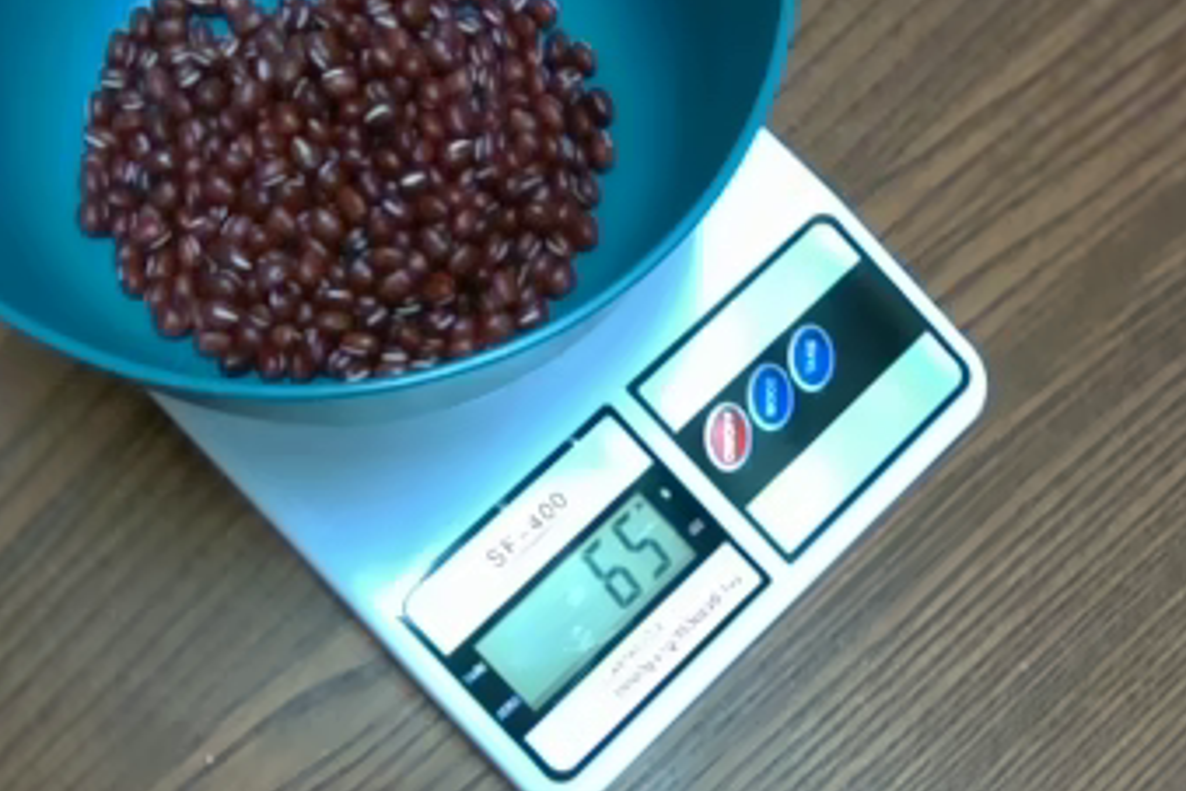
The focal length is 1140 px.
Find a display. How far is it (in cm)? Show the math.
Position in the image: (606, 582)
Edges: (506, 681), (667, 520)
Apparent span = √((667 − 506)² + (681 − 520)²) = 228 px
Actual span ≈ 5.2 cm
Depth = focal length × actual span ÷ apparent span = 1140 × 5.2 ÷ 228 = 26.0 cm
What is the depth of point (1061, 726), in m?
0.28
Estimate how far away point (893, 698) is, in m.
0.28
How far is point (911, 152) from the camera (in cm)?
30.4
